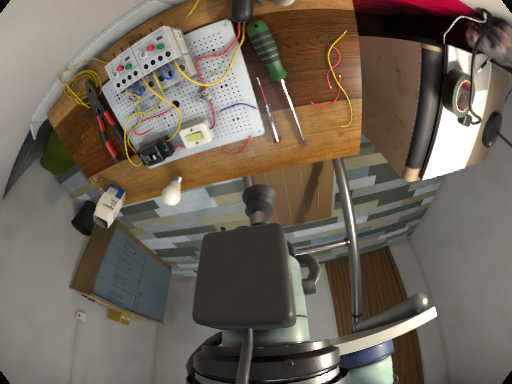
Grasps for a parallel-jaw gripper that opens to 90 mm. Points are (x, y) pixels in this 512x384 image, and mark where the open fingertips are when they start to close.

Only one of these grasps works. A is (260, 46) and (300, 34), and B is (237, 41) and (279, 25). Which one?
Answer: B

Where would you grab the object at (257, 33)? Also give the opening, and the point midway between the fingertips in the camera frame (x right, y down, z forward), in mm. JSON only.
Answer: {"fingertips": [[252, 55], [281, 44]], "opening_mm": 55, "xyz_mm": [19, -242, 257]}

